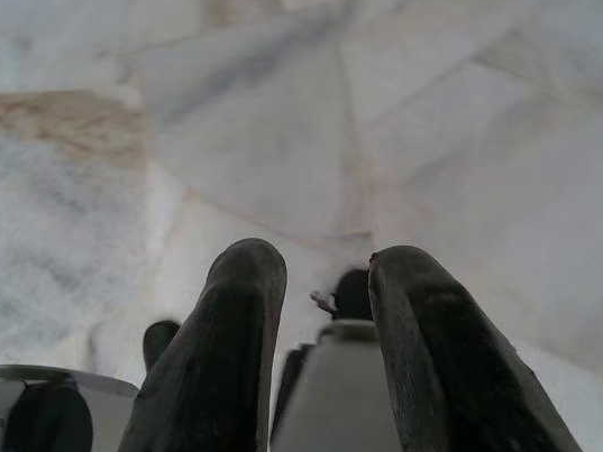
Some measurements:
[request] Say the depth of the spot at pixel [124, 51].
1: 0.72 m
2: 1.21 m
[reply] 1
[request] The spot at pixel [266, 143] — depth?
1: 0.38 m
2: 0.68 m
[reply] 2
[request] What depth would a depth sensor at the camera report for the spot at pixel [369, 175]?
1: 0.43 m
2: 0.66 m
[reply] 2
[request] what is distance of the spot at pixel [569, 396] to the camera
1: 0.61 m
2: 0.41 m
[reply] 1
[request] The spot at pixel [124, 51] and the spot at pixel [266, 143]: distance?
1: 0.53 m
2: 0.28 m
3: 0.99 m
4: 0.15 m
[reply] 2
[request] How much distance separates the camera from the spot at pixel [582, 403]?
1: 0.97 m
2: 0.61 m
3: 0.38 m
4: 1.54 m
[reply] 2
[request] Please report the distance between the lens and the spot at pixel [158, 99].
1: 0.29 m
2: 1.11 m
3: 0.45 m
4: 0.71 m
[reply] 4
